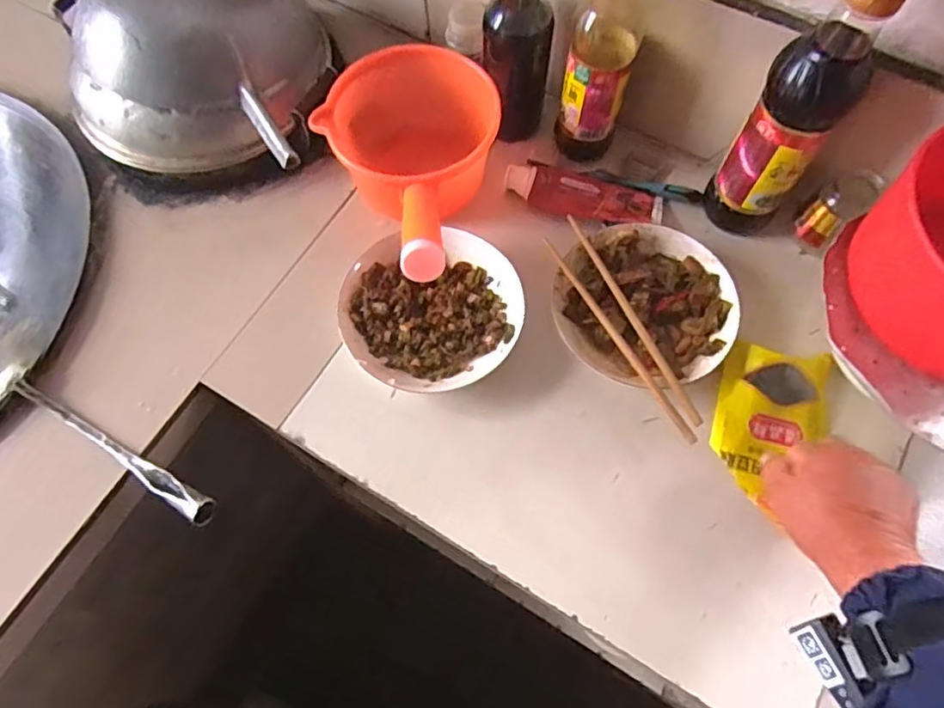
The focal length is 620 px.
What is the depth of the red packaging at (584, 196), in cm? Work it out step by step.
Opposite edges: (504, 179), (661, 219)
Actual span ≈ 16.9 cm
Span in the image = √((661 - 504)² + (219 - 179)²) = 162 px
Depth = focal length × actual span / span in the image = 620 × 16.9 / 162 = 64.7 cm
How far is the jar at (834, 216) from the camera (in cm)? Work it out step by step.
Opposite edges: (796, 240), (876, 173)
Actual span ≈ 10.1 cm
Span in the image = √((876 - 796)² + (240 - 173)²) = 104 px
Depth = focal length × actual span / span in the image = 620 × 10.1 / 104 = 60.2 cm
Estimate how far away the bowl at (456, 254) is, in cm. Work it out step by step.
Opposite edges: (337, 310), (525, 310)
Actual span ≈ 18.2 cm
Span in the image = 525 - 337 = 188 px
Depth = focal length × actual span / span in the image = 620 × 18.2 / 188 = 60.0 cm
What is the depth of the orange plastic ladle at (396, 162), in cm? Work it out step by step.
Opposite edges: (332, 85), (446, 262)
Actual span ≈ 20.1 cm
Span in the image = √((446 - 332)² + (262 - 85)²) = 211 px
Depth = focal length × actual span / span in the image = 620 × 20.1 / 211 = 59.1 cm
